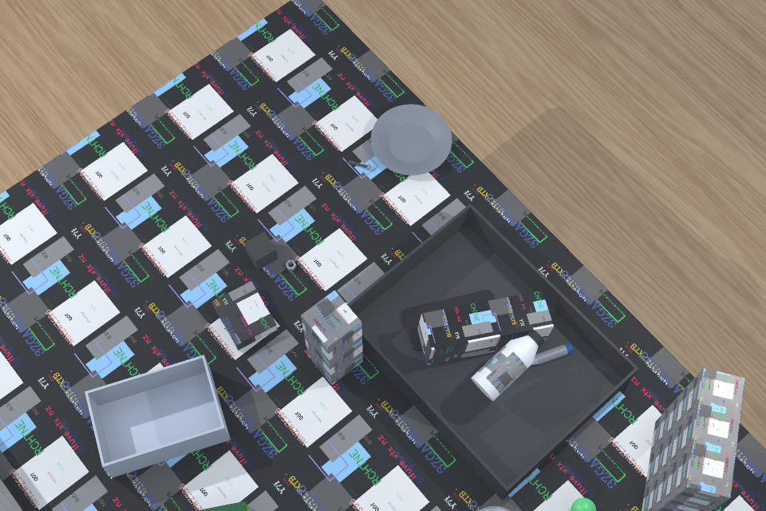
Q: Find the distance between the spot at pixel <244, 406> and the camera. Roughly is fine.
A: 183cm
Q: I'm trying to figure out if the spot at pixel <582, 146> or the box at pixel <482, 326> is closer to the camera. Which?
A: the box at pixel <482, 326>
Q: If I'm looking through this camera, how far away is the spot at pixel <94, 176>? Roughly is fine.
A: 200cm
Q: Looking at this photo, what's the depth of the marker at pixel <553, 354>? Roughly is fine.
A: 185cm
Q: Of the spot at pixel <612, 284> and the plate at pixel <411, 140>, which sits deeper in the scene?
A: the spot at pixel <612, 284>
